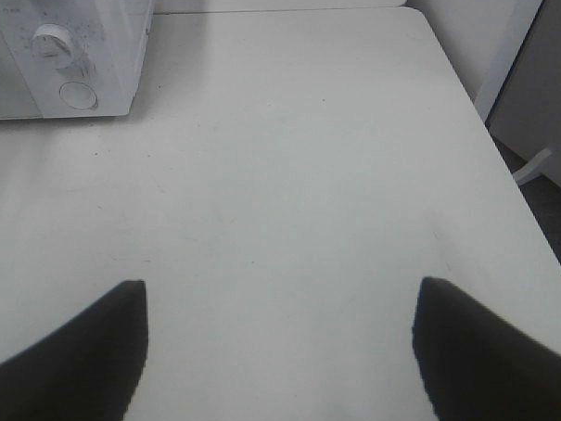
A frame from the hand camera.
Between point (13, 396) and the table at pixel (291, 172), the one that comes first in depth is point (13, 396).
Between point (95, 187) and point (341, 413), the one that comes first in depth is point (341, 413).
Between point (153, 185) and point (271, 328), the one that comes first in depth is point (271, 328).
The camera is separated from point (381, 349) by 14 inches.
